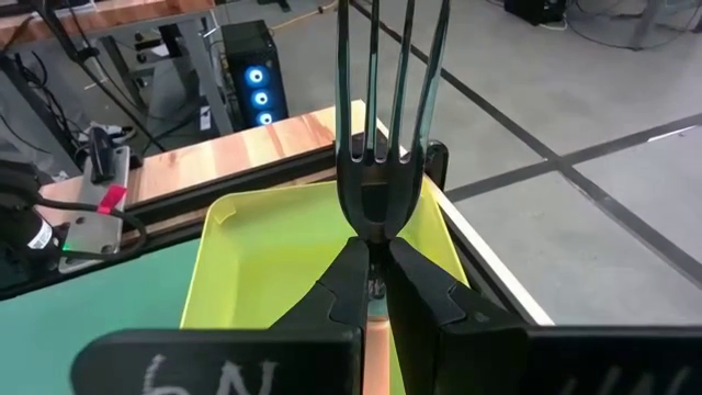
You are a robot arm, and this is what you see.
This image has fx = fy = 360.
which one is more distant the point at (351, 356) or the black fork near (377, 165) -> The black fork near (377, 165) sits farther back.
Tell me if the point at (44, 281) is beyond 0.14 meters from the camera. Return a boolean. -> true
